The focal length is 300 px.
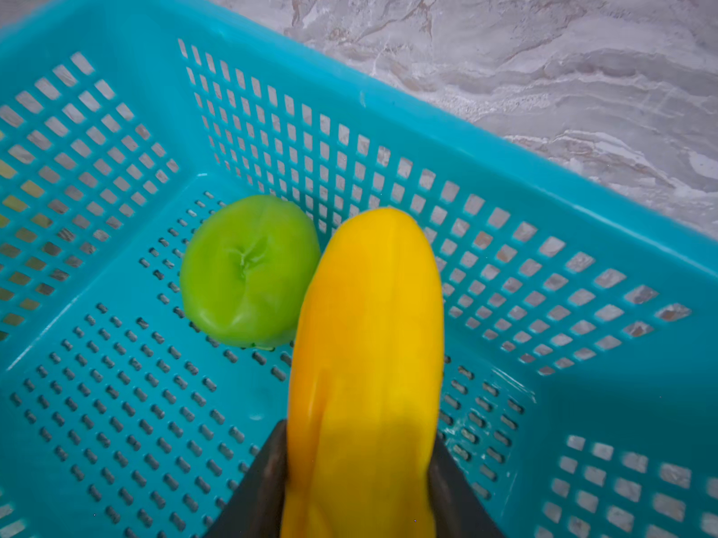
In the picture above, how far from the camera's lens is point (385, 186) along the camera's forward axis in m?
0.145

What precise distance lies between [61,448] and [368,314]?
212 mm

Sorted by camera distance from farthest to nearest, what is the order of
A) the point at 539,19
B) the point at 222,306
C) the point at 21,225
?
the point at 539,19 → the point at 21,225 → the point at 222,306

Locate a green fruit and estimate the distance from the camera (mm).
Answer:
[249,272], 132 mm

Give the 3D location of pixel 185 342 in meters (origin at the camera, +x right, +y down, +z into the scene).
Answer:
(-0.108, 0.043, 0.186)

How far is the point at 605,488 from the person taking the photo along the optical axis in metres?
0.128

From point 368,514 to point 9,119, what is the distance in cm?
21.9

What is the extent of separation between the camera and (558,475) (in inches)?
5.83

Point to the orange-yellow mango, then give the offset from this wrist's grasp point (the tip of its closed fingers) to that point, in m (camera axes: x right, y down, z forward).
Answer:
[364, 354], offset (0.005, -0.029, -0.020)

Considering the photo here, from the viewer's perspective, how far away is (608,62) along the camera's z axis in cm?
27.8

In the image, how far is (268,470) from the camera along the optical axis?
7.2 cm

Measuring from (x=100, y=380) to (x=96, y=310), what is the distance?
42 mm

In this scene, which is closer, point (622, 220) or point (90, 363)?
point (622, 220)

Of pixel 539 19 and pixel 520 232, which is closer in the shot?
pixel 520 232

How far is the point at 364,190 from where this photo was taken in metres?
0.153

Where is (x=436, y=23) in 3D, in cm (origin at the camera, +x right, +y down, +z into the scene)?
(7.7, -22.9, 29.8)

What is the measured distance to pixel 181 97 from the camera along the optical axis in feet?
0.613

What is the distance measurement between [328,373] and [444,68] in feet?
0.960

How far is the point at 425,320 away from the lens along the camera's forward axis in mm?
82
